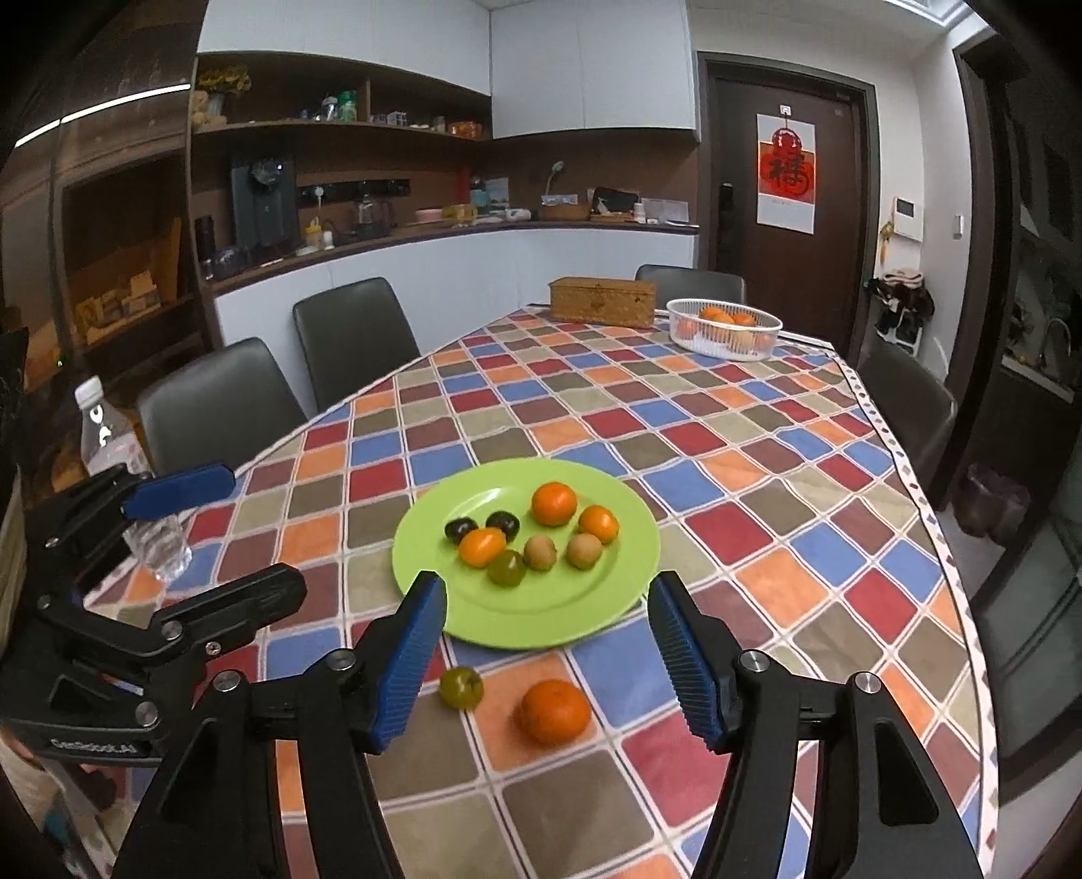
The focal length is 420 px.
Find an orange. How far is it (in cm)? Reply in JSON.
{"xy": [555, 711], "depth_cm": 20.0}
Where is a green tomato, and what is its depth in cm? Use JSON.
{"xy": [462, 687], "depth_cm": 22.2}
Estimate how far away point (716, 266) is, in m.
2.002
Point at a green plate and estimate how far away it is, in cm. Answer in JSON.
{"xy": [608, 596], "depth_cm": 28.7}
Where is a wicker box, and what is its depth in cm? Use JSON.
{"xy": [601, 303], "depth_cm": 93.6}
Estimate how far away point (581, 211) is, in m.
1.831
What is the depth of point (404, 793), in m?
0.177
